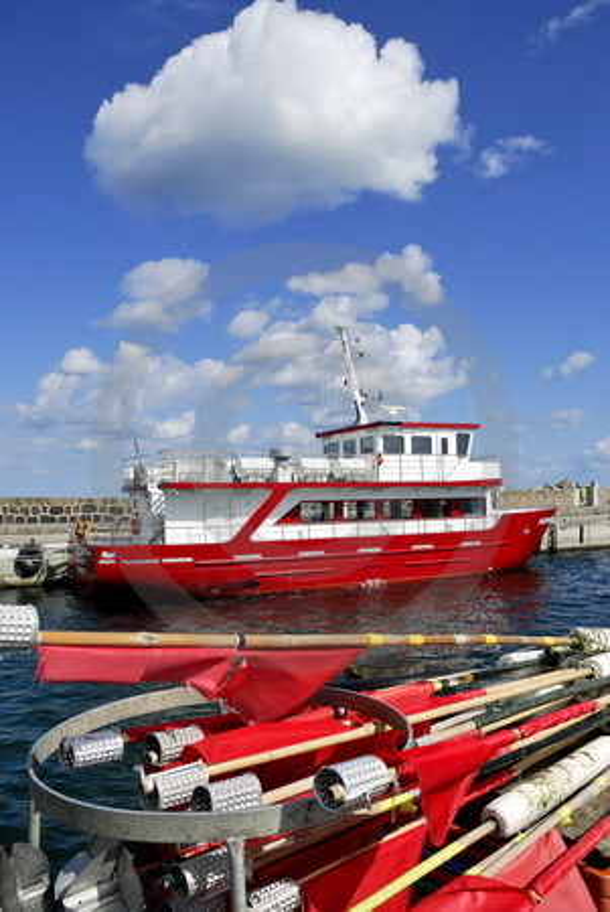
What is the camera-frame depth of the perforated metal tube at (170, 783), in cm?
428.9
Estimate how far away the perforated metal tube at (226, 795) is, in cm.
402.7
